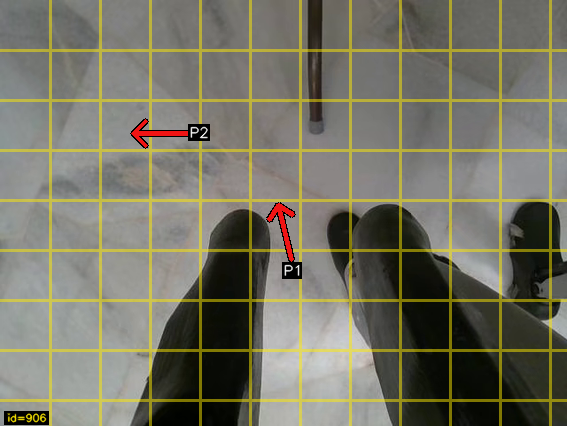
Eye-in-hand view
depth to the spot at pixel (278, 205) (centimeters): 58
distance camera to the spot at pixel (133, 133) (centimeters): 60
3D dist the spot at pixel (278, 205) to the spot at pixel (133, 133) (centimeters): 27
